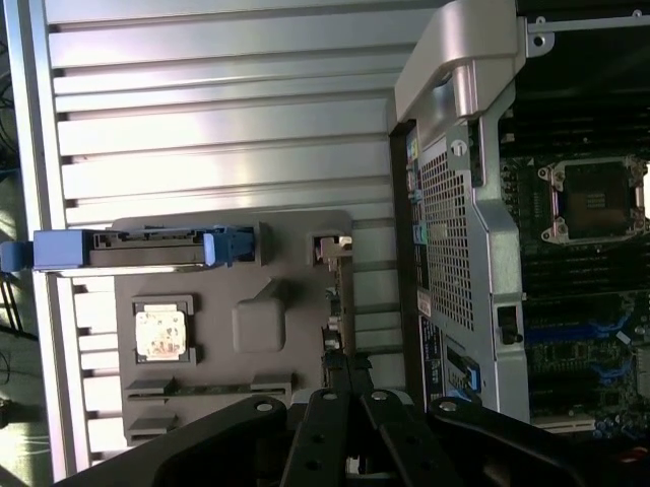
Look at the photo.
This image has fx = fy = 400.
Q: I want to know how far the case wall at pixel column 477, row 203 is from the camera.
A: about 21.8 centimeters
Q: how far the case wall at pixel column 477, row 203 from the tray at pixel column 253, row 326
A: about 14.3 centimeters
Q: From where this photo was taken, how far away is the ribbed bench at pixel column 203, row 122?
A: about 36.9 centimeters
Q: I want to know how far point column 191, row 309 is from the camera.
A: about 35.8 centimeters
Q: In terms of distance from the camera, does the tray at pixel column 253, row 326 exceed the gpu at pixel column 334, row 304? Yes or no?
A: no
